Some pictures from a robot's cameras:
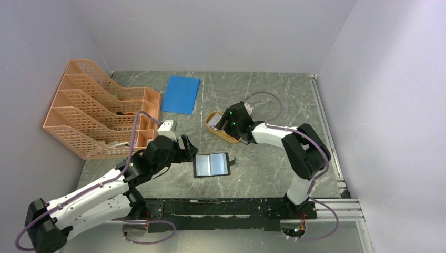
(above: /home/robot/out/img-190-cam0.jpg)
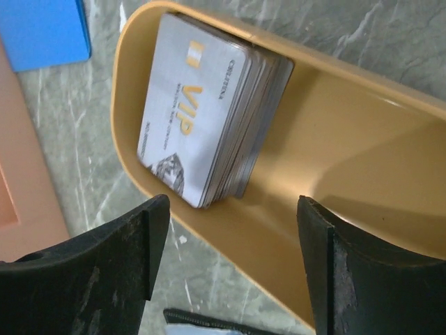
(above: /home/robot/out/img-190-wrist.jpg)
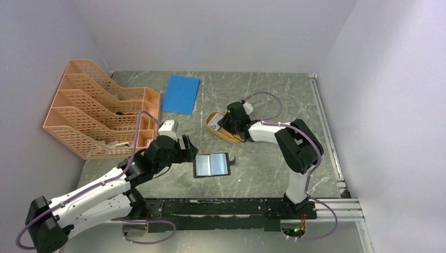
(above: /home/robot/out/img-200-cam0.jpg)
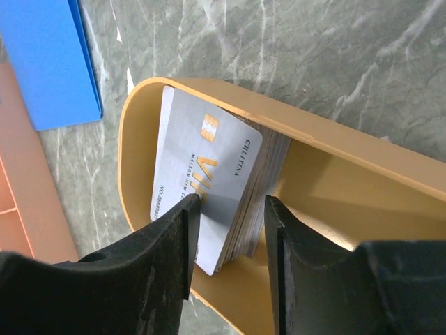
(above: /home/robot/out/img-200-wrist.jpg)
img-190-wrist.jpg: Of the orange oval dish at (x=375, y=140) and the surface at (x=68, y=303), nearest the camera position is the surface at (x=68, y=303).
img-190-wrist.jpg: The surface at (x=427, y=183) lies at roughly 4.7 in from the camera.
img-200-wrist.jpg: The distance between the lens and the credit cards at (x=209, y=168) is 5.6 in.
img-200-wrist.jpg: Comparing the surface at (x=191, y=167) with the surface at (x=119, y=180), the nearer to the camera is the surface at (x=191, y=167).
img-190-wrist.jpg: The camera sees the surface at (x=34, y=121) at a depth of 13.9 in.
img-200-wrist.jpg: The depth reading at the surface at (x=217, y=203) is 5.7 in.
